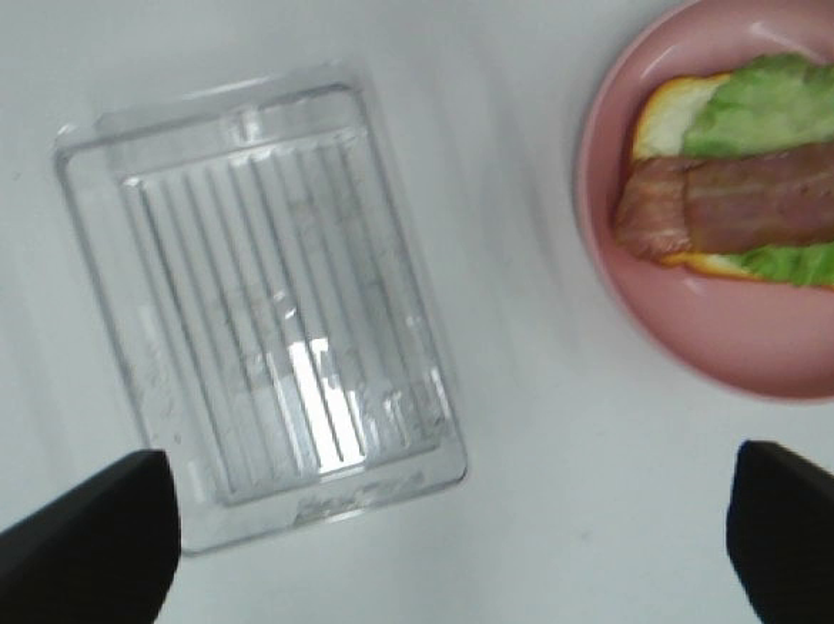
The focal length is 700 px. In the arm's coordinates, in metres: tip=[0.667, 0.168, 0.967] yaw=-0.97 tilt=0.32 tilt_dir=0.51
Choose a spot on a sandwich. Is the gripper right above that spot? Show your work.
Sandwich: pixel (771, 164)
Spot straight below the gripper: (429, 352)
Gap right in the picture ≈ 0.161 m
Gap up in the picture ≈ 0.095 m
Picture right, in the arm's axes = (cos(yaw), sin(yaw)) = (cos(-0.97), sin(-0.97)) = (0.565, -0.825)
Picture up, in the arm's axes = (-sin(yaw), cos(yaw)) = (0.825, 0.565)
Move = gap right * picture right + gap up * picture up = 0.161 * (0.565, -0.825) + 0.095 * (0.825, 0.565) = (0.169, -0.079) m
Target = tip + move = (0.667, 0.168) + (0.169, -0.079) = (0.836, 0.089) m
Length of the move = sqrt(0.169^2 + (-0.079)^2) = 0.187 m
Lined up (within 0.02 m)? 0.187 >= 0.02, so no
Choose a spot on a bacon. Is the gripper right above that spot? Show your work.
Bacon: pixel (803, 195)
Spot straight below the gripper: (429, 352)
Gap right in the picture ≈ 0.176 m
Gap up in the picture ≈ 0.080 m
Picture right, in the arm's axes = (cos(yaw), sin(yaw)) = (cos(-0.97), sin(-0.97)) = (0.565, -0.825)
Picture up, in the arm's axes = (-sin(yaw), cos(yaw)) = (0.825, 0.565)
Move = gap right * picture right + gap up * picture up = 0.176 * (0.565, -0.825) + 0.080 * (0.825, 0.565) = (0.165, -0.100) m
Target = tip + move = (0.667, 0.168) + (0.165, -0.100) = (0.832, 0.068) m
Length of the move = sqrt(0.165^2 + (-0.100)^2) = 0.193 m
Lined up (within 0.02 m)? 0.193 >= 0.02, so no
